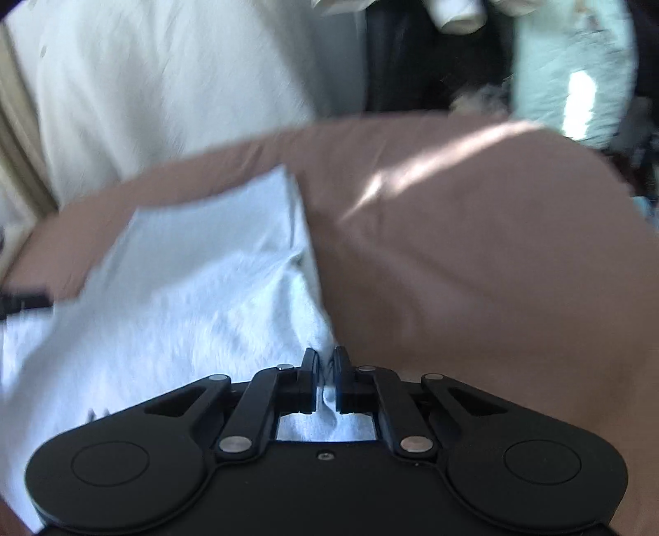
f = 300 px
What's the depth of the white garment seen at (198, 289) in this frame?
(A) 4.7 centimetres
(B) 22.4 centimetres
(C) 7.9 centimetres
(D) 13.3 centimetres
B
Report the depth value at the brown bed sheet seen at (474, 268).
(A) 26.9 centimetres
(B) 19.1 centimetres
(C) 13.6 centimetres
B
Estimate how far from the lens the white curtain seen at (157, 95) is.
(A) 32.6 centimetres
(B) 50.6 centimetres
B
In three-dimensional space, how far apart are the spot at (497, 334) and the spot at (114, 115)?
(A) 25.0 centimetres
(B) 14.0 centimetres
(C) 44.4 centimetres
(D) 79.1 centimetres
D
